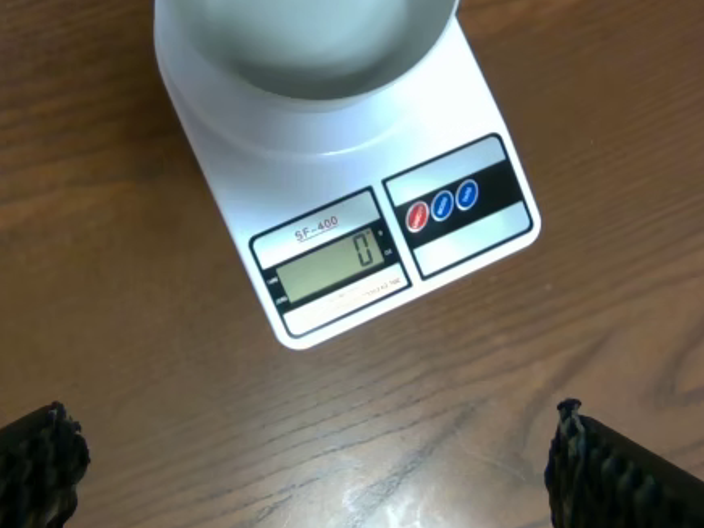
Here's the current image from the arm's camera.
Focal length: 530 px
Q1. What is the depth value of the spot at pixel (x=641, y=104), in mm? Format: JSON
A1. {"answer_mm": 313}

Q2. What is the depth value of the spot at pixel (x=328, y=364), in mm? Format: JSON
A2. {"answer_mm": 278}

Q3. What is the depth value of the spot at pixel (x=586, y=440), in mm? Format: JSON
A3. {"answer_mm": 93}

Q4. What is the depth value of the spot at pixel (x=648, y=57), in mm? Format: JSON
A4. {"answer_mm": 315}

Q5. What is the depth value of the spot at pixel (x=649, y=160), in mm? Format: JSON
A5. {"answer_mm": 312}

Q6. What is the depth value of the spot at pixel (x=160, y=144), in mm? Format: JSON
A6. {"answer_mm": 271}

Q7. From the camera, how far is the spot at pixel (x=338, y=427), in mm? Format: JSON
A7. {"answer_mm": 276}

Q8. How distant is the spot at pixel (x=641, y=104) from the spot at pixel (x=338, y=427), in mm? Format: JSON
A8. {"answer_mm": 254}

